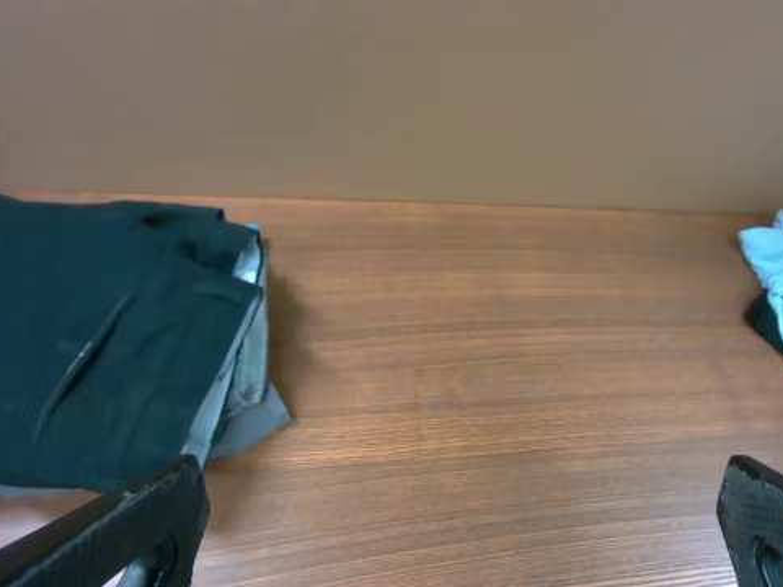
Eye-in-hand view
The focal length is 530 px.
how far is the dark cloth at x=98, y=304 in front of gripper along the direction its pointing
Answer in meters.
About 0.297 meters, forward only.
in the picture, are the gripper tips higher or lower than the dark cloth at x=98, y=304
The gripper tips are lower in the picture.
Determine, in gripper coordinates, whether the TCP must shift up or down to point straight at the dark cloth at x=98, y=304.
In the gripper frame, pointing straight at the dark cloth at x=98, y=304 requires the gripper to move down.
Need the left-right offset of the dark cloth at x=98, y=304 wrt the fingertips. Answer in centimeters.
Roughly 29.1 centimeters left for the dark cloth at x=98, y=304.
